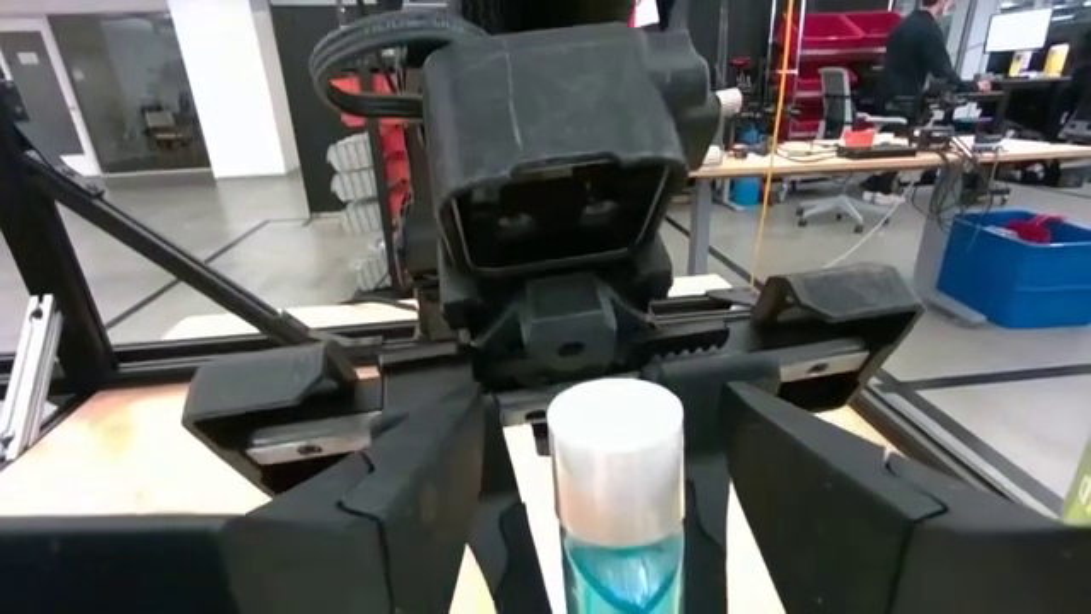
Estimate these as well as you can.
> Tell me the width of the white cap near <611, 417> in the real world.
0.021 m.
